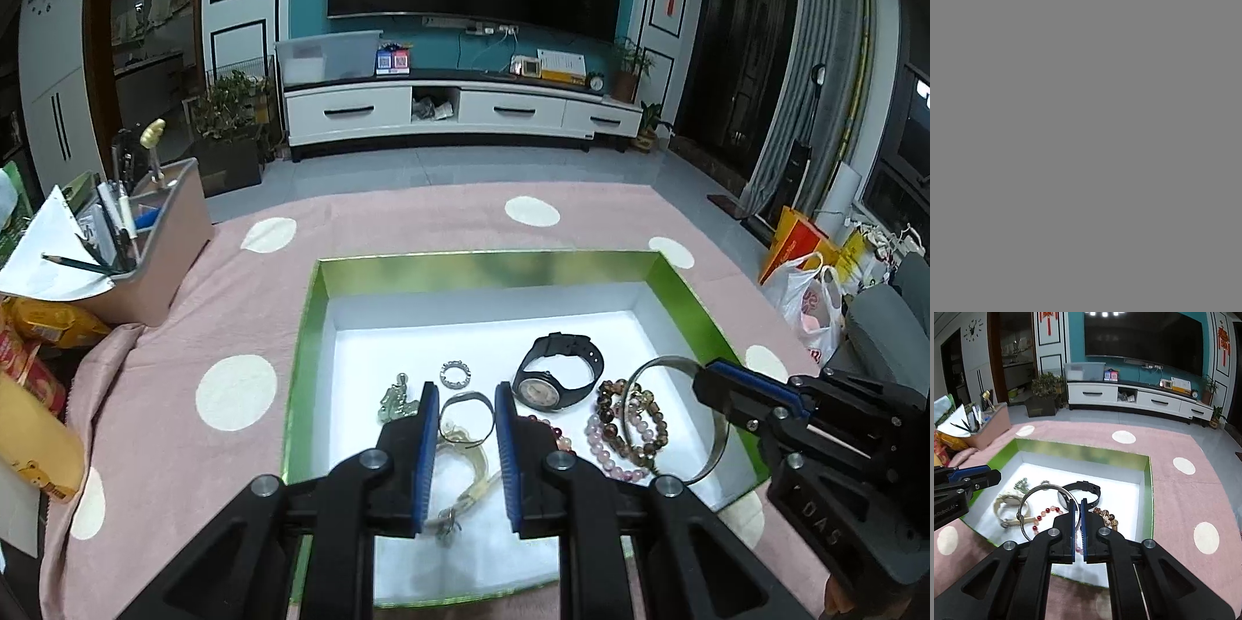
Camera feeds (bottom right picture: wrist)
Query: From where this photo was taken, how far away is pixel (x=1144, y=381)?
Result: About 163.2cm
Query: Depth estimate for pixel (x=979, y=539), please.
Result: About 17.7cm
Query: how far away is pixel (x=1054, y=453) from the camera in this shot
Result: About 28.1cm
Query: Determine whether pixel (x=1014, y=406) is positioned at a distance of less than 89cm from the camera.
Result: No
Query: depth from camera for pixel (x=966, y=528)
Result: About 18.6cm
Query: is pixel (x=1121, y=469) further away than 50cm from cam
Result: No
